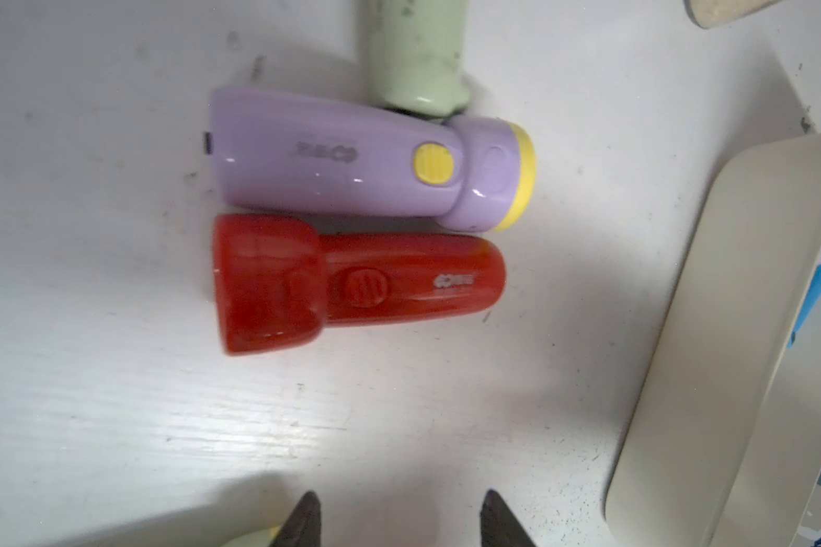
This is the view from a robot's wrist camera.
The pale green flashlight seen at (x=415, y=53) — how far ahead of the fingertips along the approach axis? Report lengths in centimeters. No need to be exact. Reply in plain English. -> About 9 cm.
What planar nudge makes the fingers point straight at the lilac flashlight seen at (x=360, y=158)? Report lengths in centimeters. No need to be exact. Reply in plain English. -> About 1 cm left and 8 cm up.
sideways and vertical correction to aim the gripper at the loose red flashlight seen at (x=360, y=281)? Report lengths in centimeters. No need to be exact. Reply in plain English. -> It needs 1 cm left and 4 cm up.
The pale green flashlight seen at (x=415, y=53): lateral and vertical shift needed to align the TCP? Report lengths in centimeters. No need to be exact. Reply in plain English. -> 1 cm right and 11 cm up, then it's aligned.
